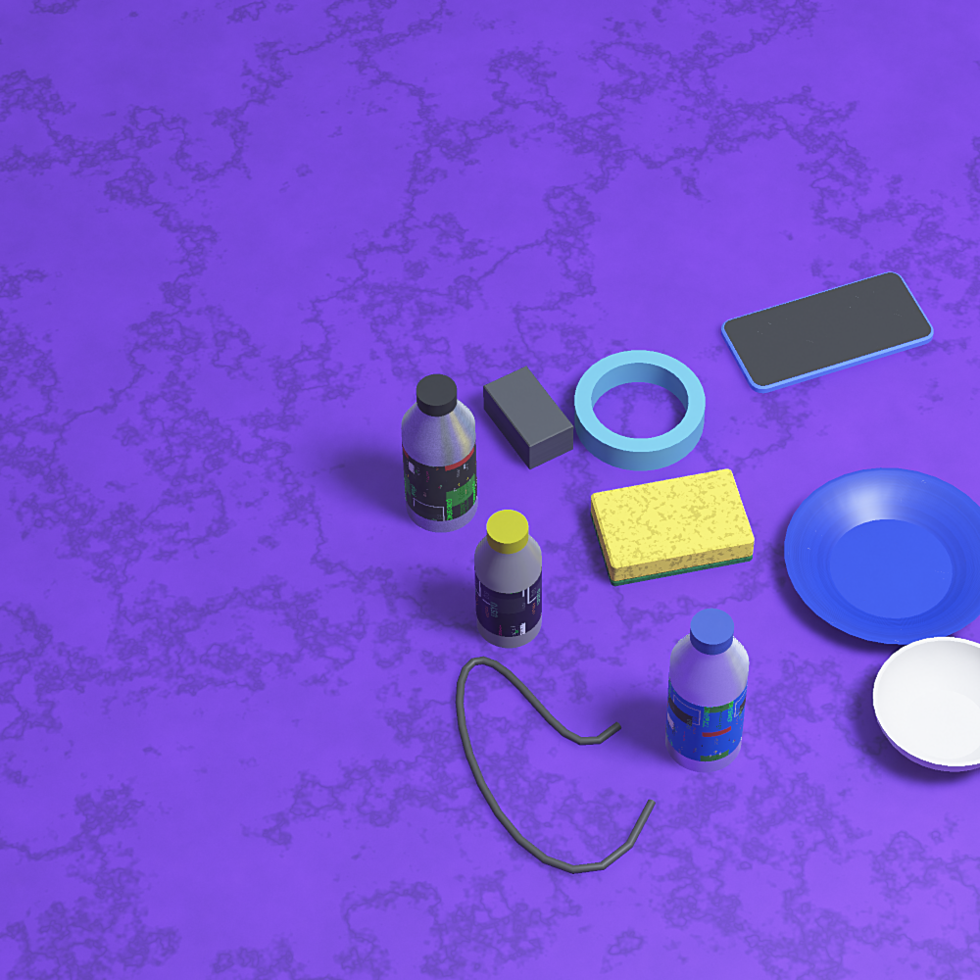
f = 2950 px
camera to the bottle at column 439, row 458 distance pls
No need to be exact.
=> The bottle at column 439, row 458 sits about 2.2 m away.
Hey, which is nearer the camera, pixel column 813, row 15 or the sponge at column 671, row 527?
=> Should be the sponge at column 671, row 527.
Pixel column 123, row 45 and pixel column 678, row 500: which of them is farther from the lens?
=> My answer is pixel column 123, row 45.
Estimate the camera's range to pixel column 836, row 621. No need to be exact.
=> Around 2.2 m.
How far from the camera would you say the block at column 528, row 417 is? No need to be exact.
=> Somewhere near 2.3 m.
